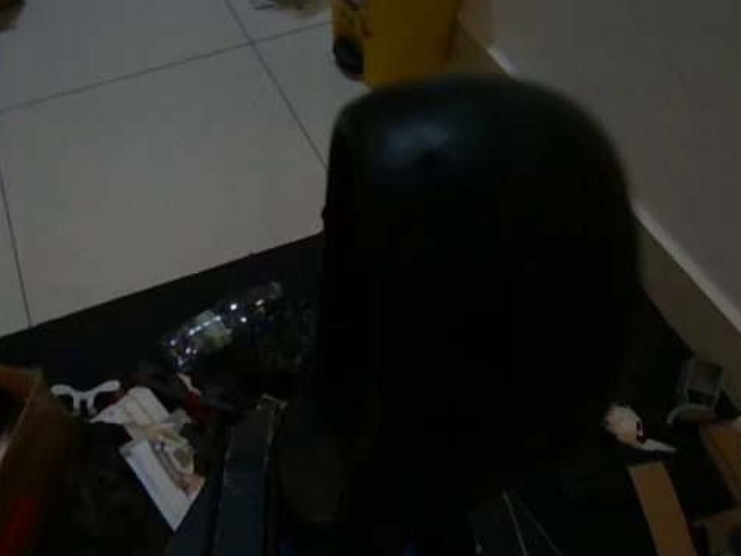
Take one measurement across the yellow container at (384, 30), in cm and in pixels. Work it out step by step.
Actual size: about 19.8 cm
Edge pixels: (333, 30), (452, 30)
Size in the image = 452 - 333 = 119 px
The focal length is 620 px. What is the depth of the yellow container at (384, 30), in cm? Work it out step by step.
Depth = focal length * actual size / size in the image = 620 * 19.8 / 119 = 103.2 cm
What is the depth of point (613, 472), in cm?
68.0
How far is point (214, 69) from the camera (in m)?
1.068
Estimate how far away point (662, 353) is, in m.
0.772
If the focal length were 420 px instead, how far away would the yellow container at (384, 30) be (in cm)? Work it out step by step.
Depth = focal length * actual size / size in the image = 420 * 19.8 / 119 = 69.9 cm
